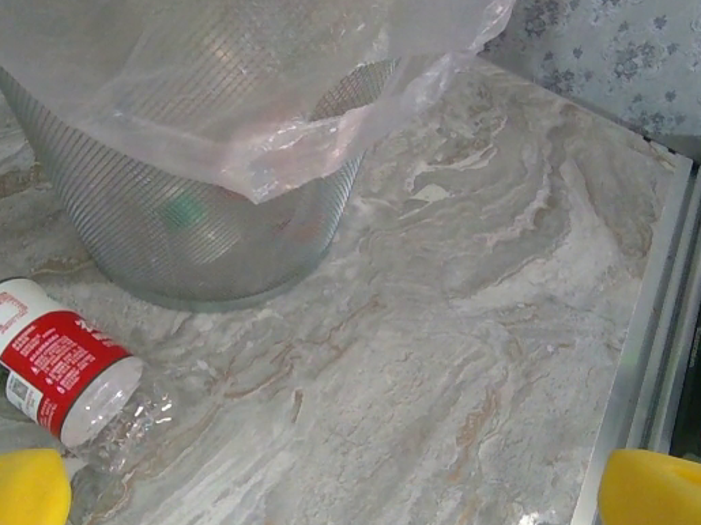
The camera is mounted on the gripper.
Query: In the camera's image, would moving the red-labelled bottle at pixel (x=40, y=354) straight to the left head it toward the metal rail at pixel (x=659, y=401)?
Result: no
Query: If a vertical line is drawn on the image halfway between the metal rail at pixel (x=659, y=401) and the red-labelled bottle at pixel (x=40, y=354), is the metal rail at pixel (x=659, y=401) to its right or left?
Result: right
